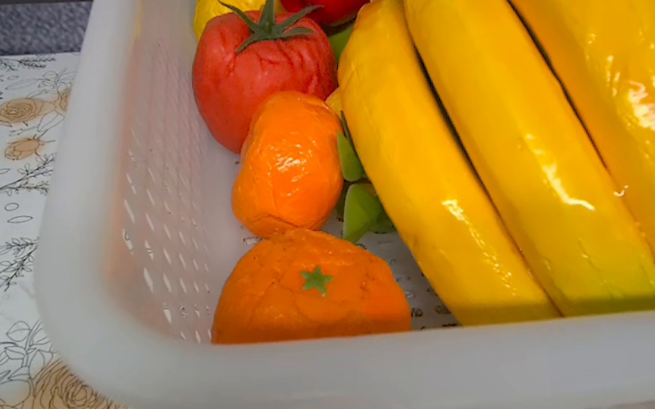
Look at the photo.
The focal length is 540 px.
[request] Quick check: how far is pixel <64, 173> from pixel <394, 158>? Measure in mm. Number only.
[reply] 118
[request] Say which is nearer to the lens: pixel <245, 227> or pixel <480, 383>.
[reply] pixel <480, 383>
[request] Distance of pixel <450, 352> relative to pixel <550, 377>? Measure in mm. Number only.
[reply] 20
[request] closer to camera: pixel <463, 20> or pixel <64, 173>?
[reply] pixel <64, 173>
[request] What depth would a depth sensor at the camera report for pixel <450, 352>? Measure in mm. Number only.
[reply] 109
[request] How far back from the lens is pixel <550, 377>? Measure in mm. Number only.
[reply] 111
[request] What distance separates pixel <394, 158> from the camera? Measure in mm. Number only.
[reply] 204
